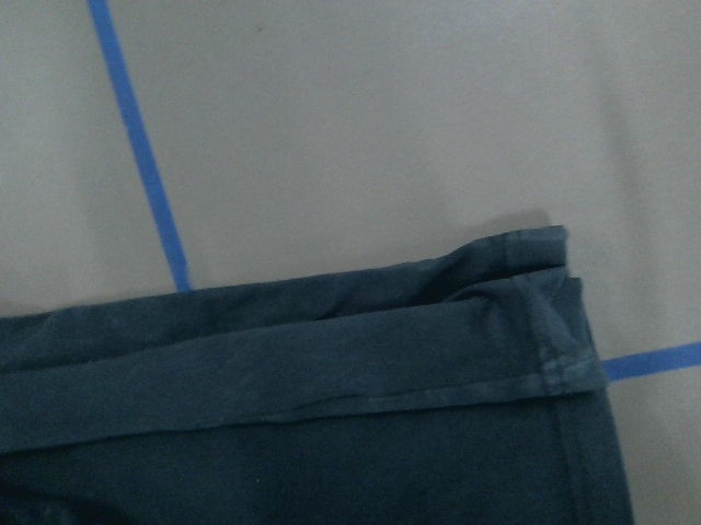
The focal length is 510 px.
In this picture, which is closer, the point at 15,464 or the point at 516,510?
the point at 516,510

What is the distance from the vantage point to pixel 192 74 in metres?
0.235

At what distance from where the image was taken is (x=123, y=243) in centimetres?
24.8

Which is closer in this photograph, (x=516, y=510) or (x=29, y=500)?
(x=516, y=510)

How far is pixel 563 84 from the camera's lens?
210 millimetres

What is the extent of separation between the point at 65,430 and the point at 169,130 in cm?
15.8

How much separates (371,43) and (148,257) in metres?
0.145

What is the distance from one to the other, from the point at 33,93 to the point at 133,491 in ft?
0.664

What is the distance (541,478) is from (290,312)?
0.129 m

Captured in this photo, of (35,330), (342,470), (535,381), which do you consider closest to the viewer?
(535,381)

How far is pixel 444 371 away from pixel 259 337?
0.278ft

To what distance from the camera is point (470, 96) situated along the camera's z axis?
21.6cm

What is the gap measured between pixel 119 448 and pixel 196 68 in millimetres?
187

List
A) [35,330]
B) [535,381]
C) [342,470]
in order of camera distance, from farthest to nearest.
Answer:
[35,330], [342,470], [535,381]

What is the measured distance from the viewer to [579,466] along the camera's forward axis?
0.211m

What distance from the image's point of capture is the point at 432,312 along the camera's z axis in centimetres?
21.8

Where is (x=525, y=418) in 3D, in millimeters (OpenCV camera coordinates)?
(73, 66, 213)

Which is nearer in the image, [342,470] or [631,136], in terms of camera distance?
[631,136]

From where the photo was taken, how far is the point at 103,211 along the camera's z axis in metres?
0.248

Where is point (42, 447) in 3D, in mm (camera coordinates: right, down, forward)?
(-154, 93, 251)

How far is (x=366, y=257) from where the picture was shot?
0.750 ft

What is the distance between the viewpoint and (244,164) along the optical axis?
0.235 meters

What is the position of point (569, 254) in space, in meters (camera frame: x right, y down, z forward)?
(0.092, -0.003, 0.215)
